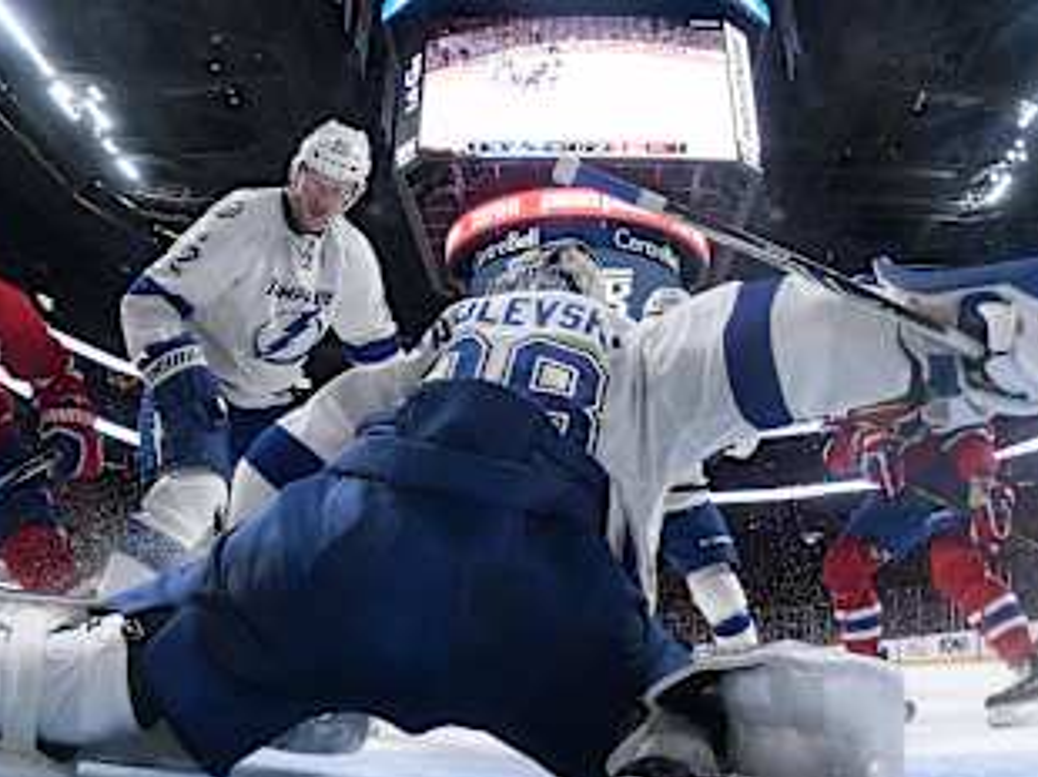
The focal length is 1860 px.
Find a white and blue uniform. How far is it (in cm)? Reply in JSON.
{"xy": [490, 520], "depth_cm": 262.1}
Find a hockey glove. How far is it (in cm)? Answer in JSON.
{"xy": [185, 406], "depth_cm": 431.2}
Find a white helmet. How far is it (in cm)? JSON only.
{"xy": [554, 269], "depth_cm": 301.4}
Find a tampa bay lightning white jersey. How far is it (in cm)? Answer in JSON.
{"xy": [634, 380], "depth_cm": 279.9}
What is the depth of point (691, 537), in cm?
489.7
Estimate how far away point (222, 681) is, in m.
2.724
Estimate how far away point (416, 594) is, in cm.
262.7
